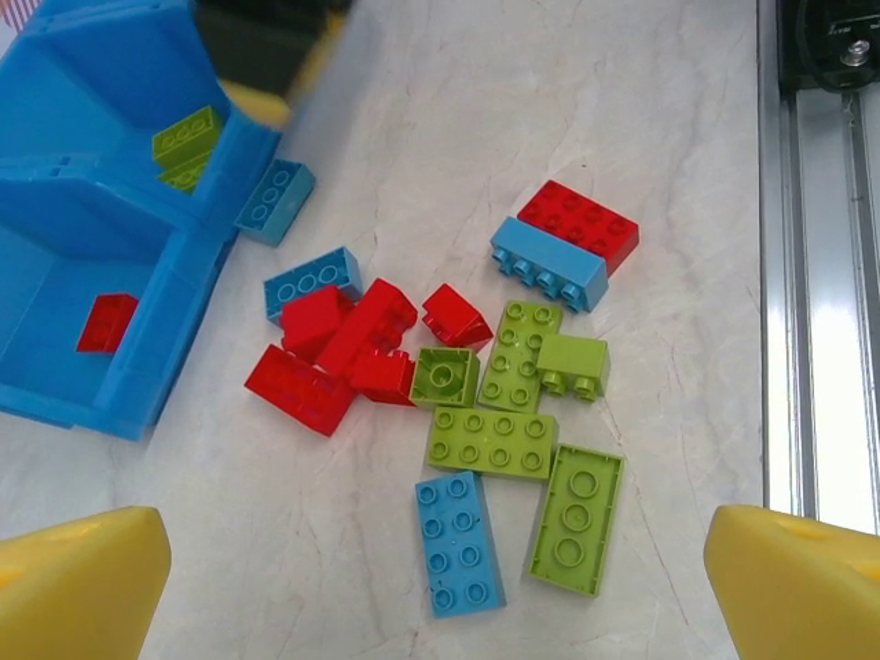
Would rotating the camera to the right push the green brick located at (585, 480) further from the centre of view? no
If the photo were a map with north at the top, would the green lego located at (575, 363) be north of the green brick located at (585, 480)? yes
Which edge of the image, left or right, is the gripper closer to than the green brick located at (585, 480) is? left
